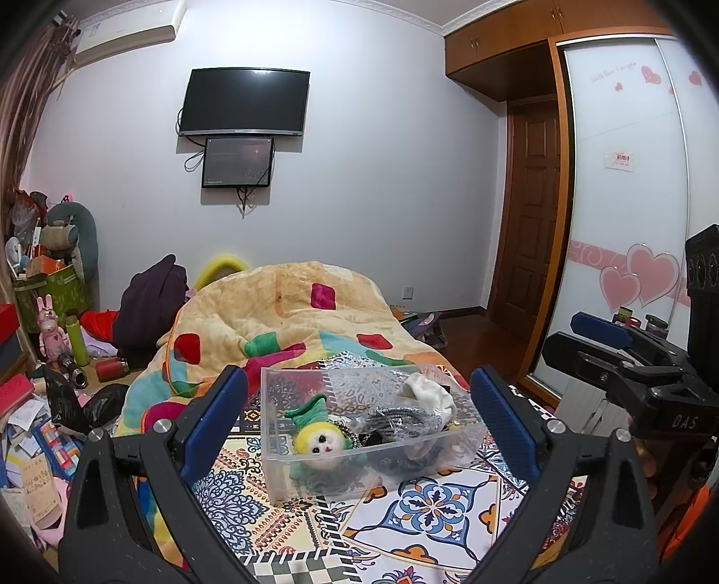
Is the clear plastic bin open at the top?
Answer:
Yes, the clear plastic bin is open at the top.
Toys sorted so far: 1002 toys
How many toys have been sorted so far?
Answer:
So far, 1002 toys have been sorted.
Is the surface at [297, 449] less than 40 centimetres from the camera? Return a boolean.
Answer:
True
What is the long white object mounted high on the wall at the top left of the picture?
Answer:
It is an air conditioner.
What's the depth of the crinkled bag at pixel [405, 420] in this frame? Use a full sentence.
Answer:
The distance between the lens and the crinkled bag at pixel [405, 420] is 25.6 centimetres.
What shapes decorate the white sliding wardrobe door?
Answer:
Pink hearts
